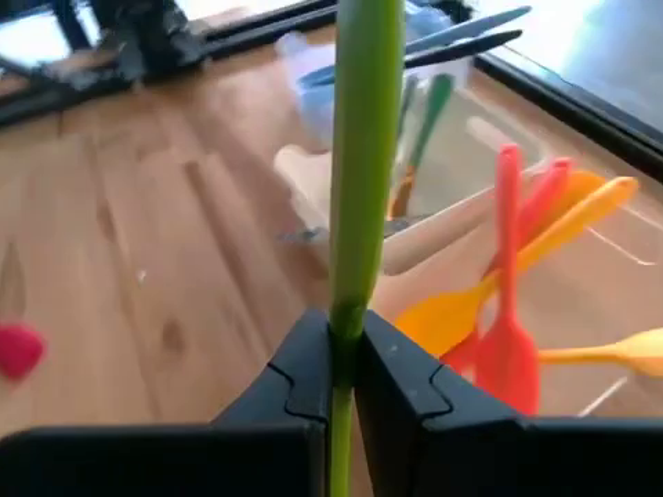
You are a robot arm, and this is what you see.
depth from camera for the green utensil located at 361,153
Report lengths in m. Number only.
0.076
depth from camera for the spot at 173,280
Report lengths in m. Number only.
0.404
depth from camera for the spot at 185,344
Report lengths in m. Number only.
0.360
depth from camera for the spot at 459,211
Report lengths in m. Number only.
0.338
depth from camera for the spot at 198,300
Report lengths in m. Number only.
0.388
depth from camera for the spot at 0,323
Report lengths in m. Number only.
0.381
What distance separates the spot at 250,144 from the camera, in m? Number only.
0.535
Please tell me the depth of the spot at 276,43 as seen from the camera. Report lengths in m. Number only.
0.704
